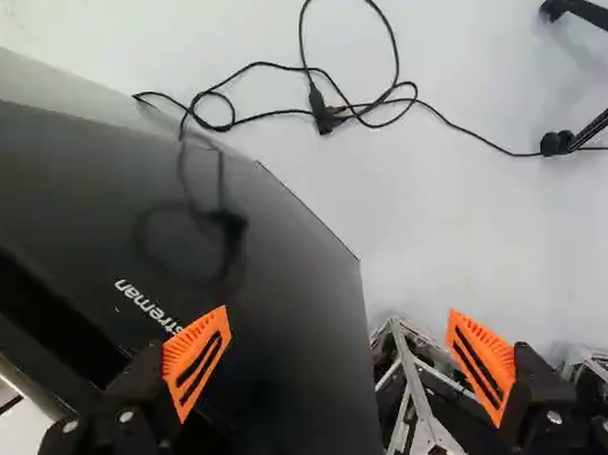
What's the depth of the floor seen at column 452, row 233 in this frame? Tell me briefly.
The camera sees the floor seen at column 452, row 233 at a depth of 86.4cm.
How much distance separates the camera from the spot at column 454, row 293? Tell me briefly.
Relative to the camera, the spot at column 454, row 293 sits at a depth of 88.5cm.
Does the spot at column 470, row 444 appear closer to the camera than the spot at column 231, row 18 in this picture? True or false?
True
camera to the spot at column 405, row 21 distance pls
Tell me briefly.
The spot at column 405, row 21 appears at a camera distance of 81.3cm.
